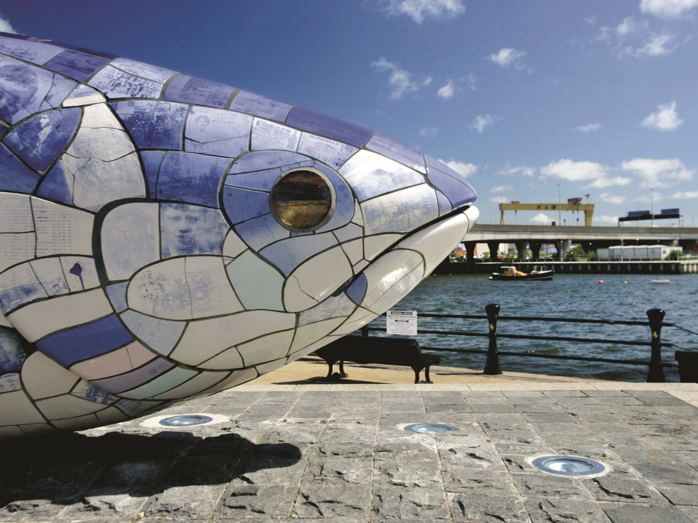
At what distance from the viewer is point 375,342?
7.03 metres

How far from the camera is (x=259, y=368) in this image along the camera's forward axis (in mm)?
2761

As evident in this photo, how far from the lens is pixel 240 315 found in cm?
251

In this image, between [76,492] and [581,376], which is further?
[581,376]

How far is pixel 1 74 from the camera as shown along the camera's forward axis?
2483mm

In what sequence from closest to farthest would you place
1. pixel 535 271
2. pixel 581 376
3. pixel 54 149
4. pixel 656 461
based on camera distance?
1. pixel 54 149
2. pixel 656 461
3. pixel 581 376
4. pixel 535 271

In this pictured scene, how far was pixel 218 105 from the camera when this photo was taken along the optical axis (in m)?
2.62

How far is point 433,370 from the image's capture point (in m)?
8.57

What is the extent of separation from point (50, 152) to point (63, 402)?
132 cm

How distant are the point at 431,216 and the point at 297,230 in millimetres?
711

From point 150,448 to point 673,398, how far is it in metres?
5.02

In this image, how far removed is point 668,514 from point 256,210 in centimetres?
275

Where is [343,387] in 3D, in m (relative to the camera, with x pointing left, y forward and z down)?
(0.06, 5.85, 1.48)

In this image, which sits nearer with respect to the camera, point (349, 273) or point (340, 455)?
point (349, 273)

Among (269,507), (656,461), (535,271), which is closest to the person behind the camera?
(269,507)

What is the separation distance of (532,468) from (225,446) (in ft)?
7.19

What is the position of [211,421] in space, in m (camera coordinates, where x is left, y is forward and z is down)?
(1.25, 4.48, 1.45)

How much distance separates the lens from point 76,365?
249 cm

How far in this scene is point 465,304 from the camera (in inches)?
1134

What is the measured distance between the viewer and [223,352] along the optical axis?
259 centimetres

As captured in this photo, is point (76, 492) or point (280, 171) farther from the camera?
point (76, 492)

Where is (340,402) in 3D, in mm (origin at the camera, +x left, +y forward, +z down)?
(89, 5156, 1459)

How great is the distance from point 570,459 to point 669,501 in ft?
2.32
